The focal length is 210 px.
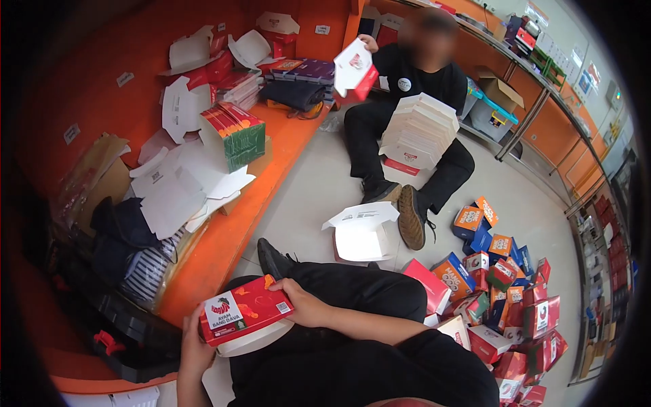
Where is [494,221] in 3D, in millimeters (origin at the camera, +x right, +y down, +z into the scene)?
(889, 54, 838)

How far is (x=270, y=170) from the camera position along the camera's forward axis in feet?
2.155

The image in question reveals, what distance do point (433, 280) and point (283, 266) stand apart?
48.1cm

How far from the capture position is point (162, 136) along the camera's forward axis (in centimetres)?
54.2

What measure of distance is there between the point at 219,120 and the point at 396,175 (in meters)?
0.775

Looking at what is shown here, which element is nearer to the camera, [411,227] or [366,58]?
[366,58]

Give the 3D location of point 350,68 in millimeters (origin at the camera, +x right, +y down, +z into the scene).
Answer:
(82, -462, 566)

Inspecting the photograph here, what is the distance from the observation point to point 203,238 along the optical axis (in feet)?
1.671

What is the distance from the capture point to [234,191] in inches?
18.81

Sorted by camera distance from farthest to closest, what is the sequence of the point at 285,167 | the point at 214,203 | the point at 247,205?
1. the point at 285,167
2. the point at 247,205
3. the point at 214,203

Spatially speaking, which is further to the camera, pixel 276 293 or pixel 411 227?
pixel 411 227

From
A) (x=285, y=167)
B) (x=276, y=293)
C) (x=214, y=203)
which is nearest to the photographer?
(x=276, y=293)

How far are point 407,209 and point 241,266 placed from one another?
0.671 meters

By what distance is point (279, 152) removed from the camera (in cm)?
70.4

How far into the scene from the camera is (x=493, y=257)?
0.715 metres

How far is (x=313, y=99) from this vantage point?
30.81 inches

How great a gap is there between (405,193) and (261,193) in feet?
1.916

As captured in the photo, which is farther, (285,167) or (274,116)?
(274,116)

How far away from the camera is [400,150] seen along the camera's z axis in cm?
88.6

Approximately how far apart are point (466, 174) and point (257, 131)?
975 mm

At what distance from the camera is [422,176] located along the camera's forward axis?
3.166 ft

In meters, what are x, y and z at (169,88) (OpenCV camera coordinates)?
(-0.572, -0.447, 0.506)

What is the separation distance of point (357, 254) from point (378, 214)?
15.8 cm
